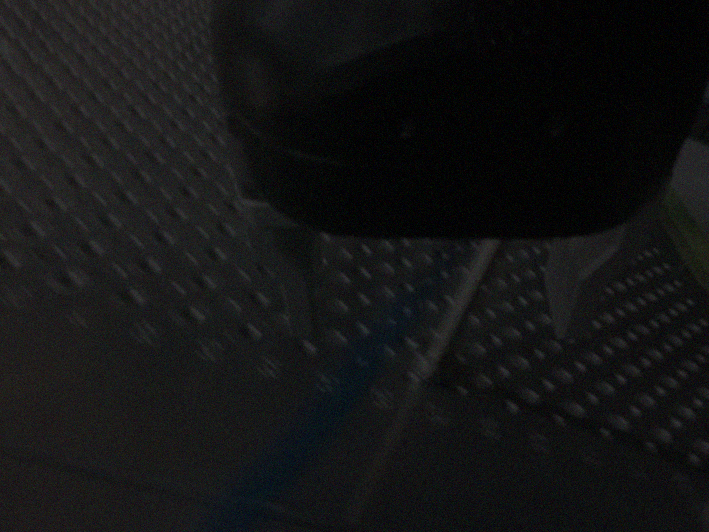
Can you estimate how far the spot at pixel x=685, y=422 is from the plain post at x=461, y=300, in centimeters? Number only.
12.6

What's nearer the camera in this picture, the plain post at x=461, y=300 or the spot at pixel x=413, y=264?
plain post at x=461, y=300

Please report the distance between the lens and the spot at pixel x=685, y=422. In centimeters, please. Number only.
28.0

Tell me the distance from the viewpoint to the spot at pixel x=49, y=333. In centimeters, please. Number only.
20.6

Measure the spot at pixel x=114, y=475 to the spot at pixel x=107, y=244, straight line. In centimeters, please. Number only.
10.1

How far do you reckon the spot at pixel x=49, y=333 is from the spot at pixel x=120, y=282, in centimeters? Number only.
3.4

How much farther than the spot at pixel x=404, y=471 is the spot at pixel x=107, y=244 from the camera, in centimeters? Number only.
4.4

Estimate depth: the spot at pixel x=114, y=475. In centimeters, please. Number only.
17.4

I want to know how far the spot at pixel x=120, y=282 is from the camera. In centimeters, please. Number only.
23.5

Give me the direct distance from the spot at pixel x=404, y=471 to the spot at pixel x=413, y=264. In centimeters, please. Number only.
12.6

